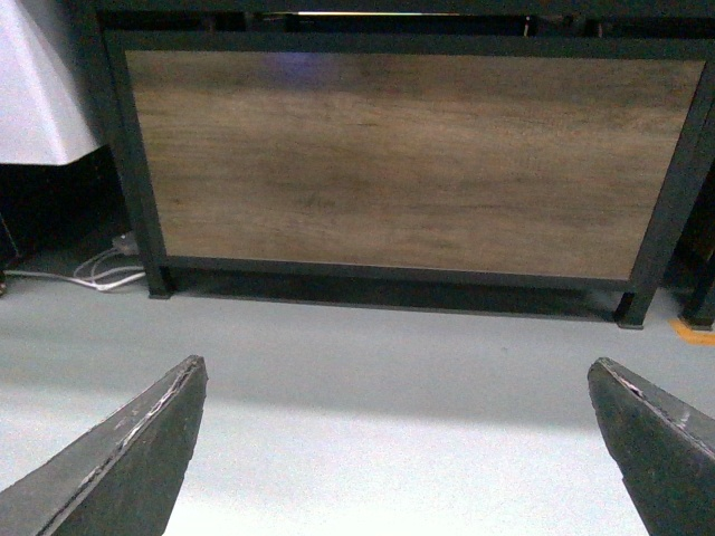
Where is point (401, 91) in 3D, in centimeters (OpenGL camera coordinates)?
(7.5, 31.1, -75.5)

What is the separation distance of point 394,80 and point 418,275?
1.268ft

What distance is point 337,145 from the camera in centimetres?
81.4

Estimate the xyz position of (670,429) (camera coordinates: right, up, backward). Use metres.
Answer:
(0.054, -0.027, -0.076)

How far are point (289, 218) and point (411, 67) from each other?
1.192 feet

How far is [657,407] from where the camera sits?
8.0 cm

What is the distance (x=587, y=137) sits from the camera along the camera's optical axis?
76.8 centimetres

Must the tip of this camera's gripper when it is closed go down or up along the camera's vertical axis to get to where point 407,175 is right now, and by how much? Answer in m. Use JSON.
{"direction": "up", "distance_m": 0.205}

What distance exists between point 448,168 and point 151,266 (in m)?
0.686

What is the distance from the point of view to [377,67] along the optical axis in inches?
29.18

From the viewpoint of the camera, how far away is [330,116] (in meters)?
0.789

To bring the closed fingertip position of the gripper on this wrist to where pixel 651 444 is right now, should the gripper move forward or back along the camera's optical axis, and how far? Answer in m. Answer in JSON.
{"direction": "back", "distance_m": 0.019}

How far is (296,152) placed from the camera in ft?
2.718

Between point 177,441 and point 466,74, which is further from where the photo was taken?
point 466,74

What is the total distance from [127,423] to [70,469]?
0.011m

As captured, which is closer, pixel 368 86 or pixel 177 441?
pixel 177 441

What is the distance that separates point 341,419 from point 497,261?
44.5 centimetres

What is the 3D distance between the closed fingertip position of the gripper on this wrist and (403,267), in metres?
0.842

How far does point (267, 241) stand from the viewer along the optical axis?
36.88 inches

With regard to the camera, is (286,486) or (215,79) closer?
(286,486)

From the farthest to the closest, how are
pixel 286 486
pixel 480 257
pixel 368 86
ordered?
pixel 480 257 > pixel 368 86 > pixel 286 486

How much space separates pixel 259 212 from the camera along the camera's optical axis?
35.47 inches

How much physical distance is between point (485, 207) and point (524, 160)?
0.109m

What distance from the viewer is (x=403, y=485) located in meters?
0.638

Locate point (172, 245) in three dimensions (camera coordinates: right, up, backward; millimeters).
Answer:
(-403, 62, -967)

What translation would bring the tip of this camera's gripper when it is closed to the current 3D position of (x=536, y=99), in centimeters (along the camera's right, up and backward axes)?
(29.4, 31.5, -64.5)

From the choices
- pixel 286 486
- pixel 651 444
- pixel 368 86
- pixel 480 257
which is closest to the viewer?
pixel 651 444
